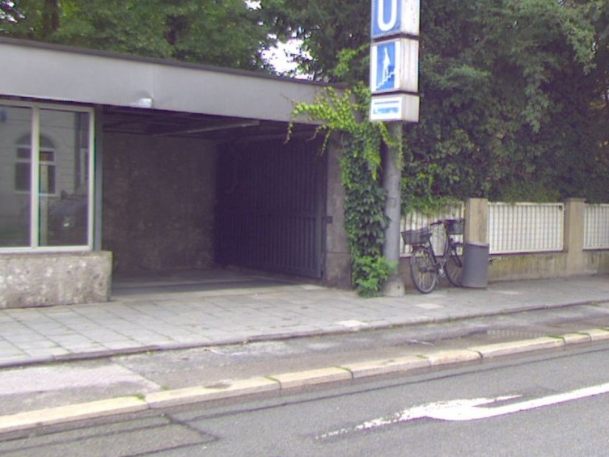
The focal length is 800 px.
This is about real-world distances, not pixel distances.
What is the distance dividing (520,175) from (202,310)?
7.12 metres

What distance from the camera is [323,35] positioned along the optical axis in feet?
41.2

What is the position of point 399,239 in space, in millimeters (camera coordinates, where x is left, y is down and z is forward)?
(-1465, 162, 12187)

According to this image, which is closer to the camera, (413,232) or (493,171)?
(413,232)

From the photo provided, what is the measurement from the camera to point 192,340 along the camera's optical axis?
332 inches

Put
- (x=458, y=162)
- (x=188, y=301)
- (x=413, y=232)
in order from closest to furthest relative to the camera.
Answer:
(x=188, y=301) → (x=413, y=232) → (x=458, y=162)

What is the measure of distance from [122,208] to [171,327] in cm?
627

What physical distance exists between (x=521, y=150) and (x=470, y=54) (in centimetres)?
242

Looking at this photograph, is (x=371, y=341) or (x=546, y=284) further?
(x=546, y=284)

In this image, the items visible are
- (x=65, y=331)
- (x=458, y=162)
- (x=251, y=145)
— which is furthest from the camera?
(x=251, y=145)

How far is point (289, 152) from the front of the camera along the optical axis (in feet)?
44.1

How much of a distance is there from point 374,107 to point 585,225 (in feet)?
20.5

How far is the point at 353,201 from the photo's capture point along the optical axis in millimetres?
12013

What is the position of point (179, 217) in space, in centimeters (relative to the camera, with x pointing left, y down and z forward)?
(230, -22, 1547)

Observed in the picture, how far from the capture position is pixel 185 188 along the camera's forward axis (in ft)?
50.8

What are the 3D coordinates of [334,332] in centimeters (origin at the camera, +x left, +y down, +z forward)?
(-36, 114, 930)

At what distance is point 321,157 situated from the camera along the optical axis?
12577 millimetres

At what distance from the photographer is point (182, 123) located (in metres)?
13.6

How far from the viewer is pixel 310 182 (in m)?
12.9

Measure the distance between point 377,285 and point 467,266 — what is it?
1.99m

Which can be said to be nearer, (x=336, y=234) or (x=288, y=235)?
(x=336, y=234)

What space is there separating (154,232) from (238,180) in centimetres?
183

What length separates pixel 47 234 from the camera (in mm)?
12158
